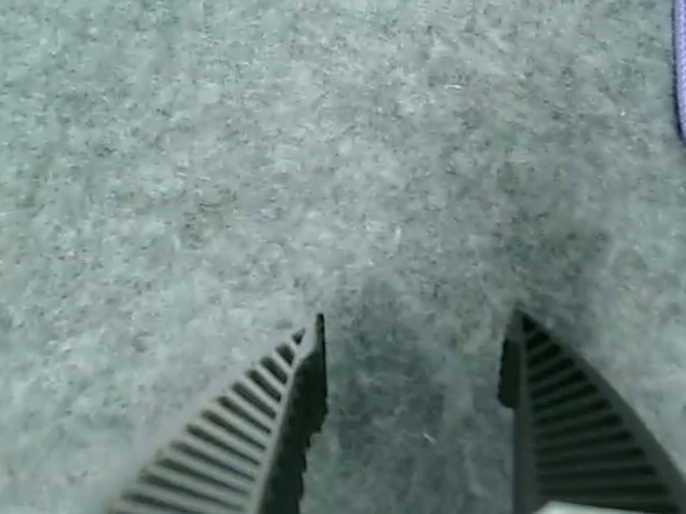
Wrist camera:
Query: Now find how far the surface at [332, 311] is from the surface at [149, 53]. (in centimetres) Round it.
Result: 9 cm
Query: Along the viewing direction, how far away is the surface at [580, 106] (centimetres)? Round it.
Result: 18 cm
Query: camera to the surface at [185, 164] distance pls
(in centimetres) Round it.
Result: 17 cm
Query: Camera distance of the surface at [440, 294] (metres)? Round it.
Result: 0.16 m
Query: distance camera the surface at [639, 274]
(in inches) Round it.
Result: 7 in
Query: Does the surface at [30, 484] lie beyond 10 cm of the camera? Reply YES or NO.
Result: YES
